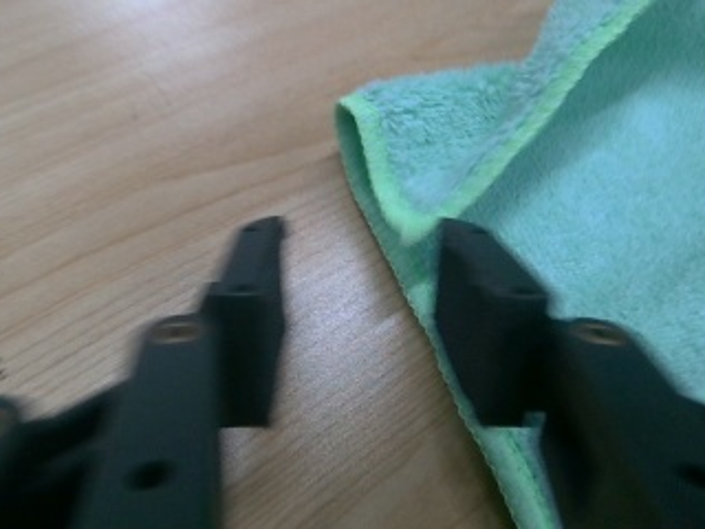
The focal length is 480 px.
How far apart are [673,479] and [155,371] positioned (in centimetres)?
6.2

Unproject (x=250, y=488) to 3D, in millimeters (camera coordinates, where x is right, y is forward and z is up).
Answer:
(-23, 104, -49)

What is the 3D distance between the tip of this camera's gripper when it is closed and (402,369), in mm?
20

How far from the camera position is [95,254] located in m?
0.12

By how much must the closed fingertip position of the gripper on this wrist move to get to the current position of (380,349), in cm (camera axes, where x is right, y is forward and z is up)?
(0.2, 0.5, -1.4)

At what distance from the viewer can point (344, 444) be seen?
0.11 metres

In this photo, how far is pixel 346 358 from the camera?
11.8 cm

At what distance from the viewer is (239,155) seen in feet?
0.46

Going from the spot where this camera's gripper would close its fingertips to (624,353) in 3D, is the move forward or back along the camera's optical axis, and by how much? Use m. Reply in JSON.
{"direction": "back", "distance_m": 0.045}

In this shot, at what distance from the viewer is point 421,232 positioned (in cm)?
10.9

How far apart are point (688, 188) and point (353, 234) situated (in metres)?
0.09

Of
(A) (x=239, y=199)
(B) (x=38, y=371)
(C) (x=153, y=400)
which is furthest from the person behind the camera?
(A) (x=239, y=199)

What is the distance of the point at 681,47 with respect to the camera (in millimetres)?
149

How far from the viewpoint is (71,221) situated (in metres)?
0.13

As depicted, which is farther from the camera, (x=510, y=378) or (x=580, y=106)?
(x=580, y=106)

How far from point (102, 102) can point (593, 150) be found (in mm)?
146

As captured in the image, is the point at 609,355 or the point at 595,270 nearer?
the point at 609,355

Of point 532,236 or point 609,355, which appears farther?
point 532,236

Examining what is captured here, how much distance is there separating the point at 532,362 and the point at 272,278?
0.05 meters

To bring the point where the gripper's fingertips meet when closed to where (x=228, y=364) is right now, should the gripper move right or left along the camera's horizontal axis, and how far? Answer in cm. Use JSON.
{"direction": "left", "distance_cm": 2.5}

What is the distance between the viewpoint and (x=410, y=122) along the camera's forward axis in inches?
5.24

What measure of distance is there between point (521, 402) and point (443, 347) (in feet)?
0.07

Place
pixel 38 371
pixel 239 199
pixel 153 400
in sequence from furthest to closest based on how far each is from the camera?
pixel 239 199, pixel 38 371, pixel 153 400

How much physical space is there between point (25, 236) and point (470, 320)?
115 millimetres

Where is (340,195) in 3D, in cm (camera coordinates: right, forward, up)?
(-0.4, 13.7, 2.0)

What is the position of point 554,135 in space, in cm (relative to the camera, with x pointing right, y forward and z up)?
(5.6, 13.5, 3.6)

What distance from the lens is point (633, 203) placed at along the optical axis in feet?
0.43
